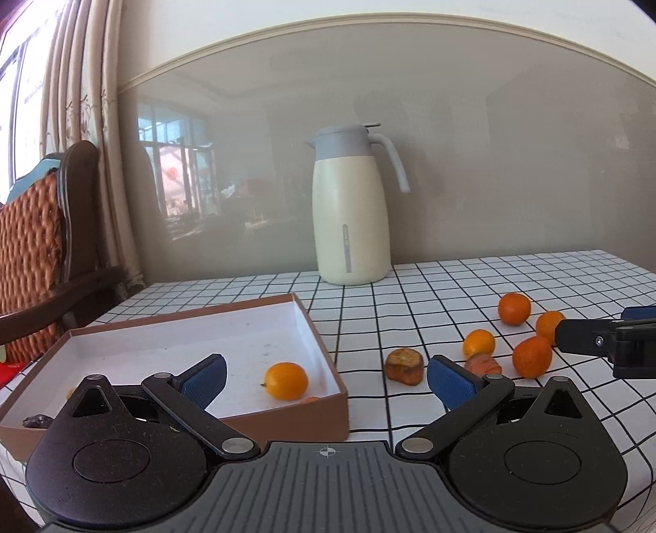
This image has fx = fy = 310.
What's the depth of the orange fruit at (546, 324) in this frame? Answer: 259 mm
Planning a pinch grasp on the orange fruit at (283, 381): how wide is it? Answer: 35 mm
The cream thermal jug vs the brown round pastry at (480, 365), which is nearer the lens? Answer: the brown round pastry
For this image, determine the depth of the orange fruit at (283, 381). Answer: 236 mm
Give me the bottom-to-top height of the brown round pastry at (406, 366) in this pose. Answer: 22 mm
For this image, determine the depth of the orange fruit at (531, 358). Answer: 215 mm
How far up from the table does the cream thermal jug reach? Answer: 254 mm
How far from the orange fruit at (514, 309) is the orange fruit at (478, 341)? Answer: 89 mm
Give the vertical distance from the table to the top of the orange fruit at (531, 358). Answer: 34 mm
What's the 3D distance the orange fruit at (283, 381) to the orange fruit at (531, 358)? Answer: 211 mm
